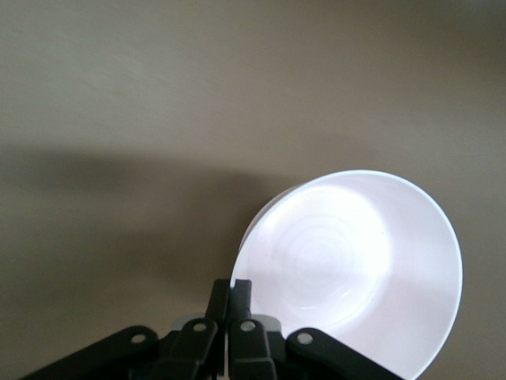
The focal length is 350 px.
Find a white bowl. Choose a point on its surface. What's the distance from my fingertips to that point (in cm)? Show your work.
Where the fingertips would meet: at (231, 300), depth ~ 16.4 cm
White bowl: at (351, 256), depth ~ 20.3 cm
Ahead = object depth - fingertip depth = 20.3 - 16.4 = 3.9 cm
Right of the fingertips ~ 6.8 cm
Down from the fingertips ~ -1.1 cm
Distance = sqrt(ahead**2 + right**2 + down**2) = sqrt(3.9**2 + 6.8**2 + (-1.1)**2) = 7.9 cm
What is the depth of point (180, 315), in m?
0.285
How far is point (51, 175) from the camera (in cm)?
24.5
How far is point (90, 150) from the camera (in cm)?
25.3
